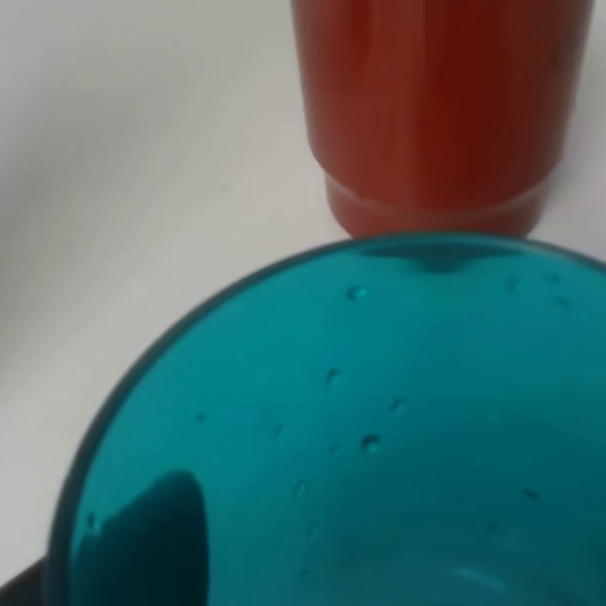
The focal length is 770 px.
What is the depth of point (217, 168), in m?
0.256
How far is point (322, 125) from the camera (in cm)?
20.7
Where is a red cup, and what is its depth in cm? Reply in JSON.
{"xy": [438, 100], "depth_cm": 18.2}
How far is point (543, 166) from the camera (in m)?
0.212
